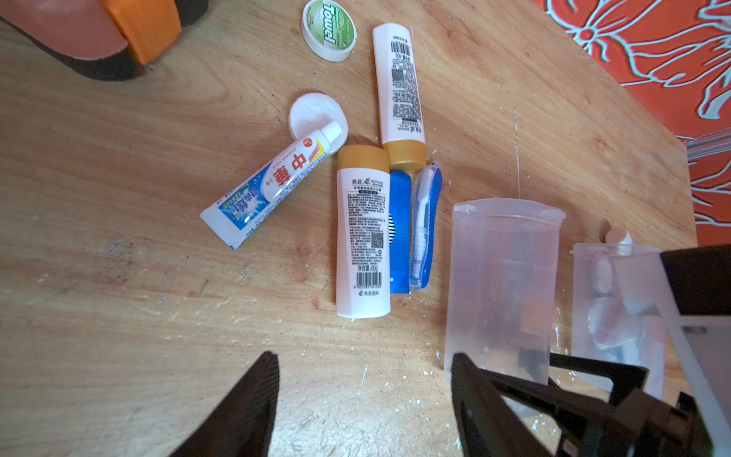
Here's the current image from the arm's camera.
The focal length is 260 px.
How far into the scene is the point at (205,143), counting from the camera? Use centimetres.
16.8 centimetres

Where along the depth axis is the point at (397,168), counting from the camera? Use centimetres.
22.3 centimetres

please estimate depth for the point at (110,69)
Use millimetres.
136 millimetres

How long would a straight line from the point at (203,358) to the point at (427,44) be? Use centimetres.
32.2 centimetres

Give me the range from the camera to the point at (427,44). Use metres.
0.271 metres

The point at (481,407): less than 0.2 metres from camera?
Yes

